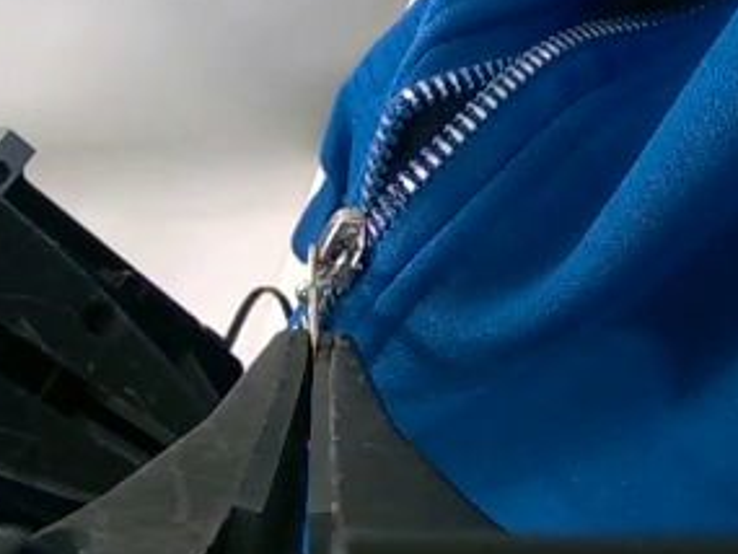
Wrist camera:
In this photo, of the surface at (519, 218) and the surface at (361, 32), the one closer to the camera is the surface at (519, 218).
In this photo, of the surface at (550, 179) and the surface at (123, 6), the one closer to the camera is the surface at (550, 179).
The image puts the surface at (278, 519) at a depth of 3.3 in.
From the lens, the surface at (55, 50) is about 29.1 in away.
As far as I can tell, the surface at (104, 200) is 32.3 in from the camera.
Going straight from the surface at (123, 6) to the surface at (104, 200) covers 6.6 in.
In the real scene, the surface at (361, 32) and the surface at (55, 50) are separated by 8.9 in, point to point.
The distance from the surface at (519, 218) to the surface at (550, 179) is 0.3 in.
